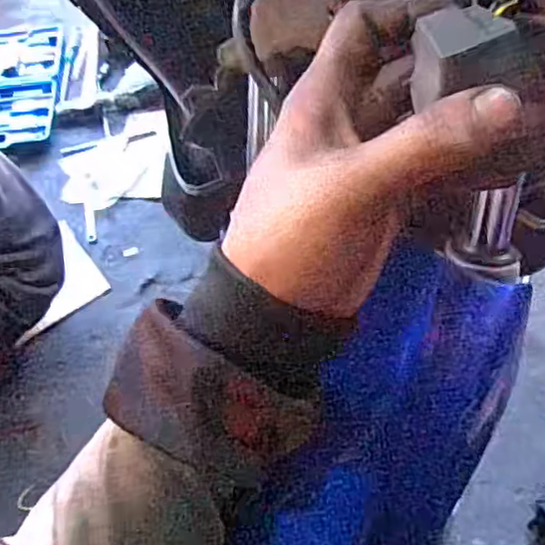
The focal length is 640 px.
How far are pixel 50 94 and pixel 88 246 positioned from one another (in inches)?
17.04

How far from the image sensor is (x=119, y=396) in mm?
257

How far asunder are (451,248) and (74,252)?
2.677 ft

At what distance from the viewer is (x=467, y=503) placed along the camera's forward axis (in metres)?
0.835

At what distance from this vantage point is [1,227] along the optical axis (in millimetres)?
793

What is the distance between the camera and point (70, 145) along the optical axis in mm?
1248

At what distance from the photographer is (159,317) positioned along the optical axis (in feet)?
0.847

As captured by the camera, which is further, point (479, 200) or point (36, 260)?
point (36, 260)

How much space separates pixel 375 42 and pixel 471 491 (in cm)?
72.2

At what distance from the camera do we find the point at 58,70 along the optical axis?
136.2cm

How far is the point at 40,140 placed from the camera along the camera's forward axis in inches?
49.44

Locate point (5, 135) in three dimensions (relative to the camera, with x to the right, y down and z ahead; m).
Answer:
(-0.535, -0.278, 1.261)

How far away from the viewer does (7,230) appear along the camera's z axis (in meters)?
0.801

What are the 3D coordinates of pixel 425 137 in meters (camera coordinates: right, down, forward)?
(0.051, -0.045, 0.212)

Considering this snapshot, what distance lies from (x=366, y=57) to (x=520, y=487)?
74.0cm

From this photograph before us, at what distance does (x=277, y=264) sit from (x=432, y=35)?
3.86 inches

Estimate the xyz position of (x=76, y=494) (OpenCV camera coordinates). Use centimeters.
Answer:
(-8.0, 9.0, 26.5)

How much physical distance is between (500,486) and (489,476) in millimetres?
17

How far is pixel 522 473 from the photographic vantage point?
2.794 ft
